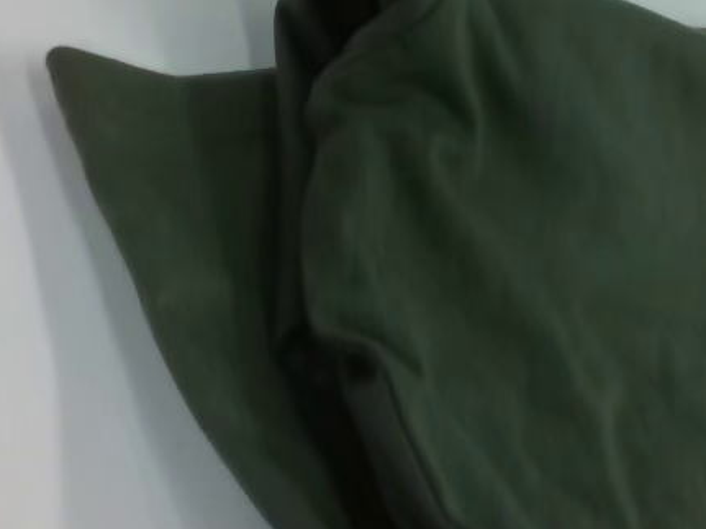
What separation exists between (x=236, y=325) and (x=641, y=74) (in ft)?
0.615

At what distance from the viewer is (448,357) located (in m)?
0.267

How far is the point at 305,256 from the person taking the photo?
25.8 cm

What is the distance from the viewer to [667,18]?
0.377 meters

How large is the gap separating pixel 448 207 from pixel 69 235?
0.347ft

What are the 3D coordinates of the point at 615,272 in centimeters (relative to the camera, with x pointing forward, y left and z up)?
(31.4, -8.3, -0.3)

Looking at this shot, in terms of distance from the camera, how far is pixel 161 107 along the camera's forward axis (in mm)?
270

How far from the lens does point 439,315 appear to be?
272mm

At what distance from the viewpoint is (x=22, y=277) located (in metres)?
0.234

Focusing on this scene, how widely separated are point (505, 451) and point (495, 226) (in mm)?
68

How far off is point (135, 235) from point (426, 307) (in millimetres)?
80

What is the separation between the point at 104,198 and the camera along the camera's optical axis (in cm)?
25.0

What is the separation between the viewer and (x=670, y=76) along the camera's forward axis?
0.364 m

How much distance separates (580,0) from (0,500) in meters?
0.250

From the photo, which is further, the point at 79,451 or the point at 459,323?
the point at 459,323

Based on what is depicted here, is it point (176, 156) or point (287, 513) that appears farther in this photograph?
point (176, 156)

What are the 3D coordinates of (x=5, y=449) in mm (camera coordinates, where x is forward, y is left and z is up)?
(215, 74, -40)

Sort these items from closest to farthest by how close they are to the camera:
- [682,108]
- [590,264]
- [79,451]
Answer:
[79,451]
[590,264]
[682,108]

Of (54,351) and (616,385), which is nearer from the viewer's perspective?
(54,351)

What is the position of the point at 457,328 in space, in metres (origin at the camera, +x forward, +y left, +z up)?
(0.274, -0.029, -0.018)

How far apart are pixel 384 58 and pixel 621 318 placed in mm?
108

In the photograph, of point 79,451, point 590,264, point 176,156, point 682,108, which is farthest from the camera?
point 682,108

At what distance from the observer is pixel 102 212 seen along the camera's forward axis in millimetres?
248
